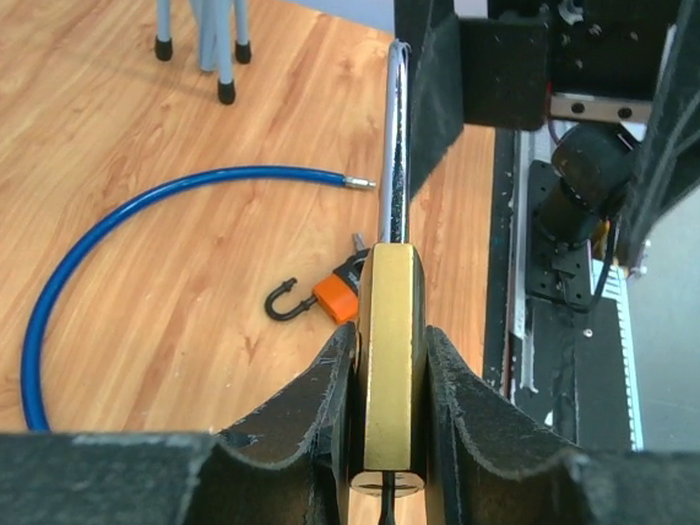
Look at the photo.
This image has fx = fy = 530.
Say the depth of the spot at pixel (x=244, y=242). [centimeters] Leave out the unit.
50.6
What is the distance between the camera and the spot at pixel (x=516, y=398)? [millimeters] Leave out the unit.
462
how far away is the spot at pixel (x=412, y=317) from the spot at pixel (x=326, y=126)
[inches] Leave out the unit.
21.1
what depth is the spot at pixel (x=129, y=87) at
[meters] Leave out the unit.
0.590
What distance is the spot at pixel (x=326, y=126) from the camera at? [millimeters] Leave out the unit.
613
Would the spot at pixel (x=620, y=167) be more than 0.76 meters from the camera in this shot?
nope
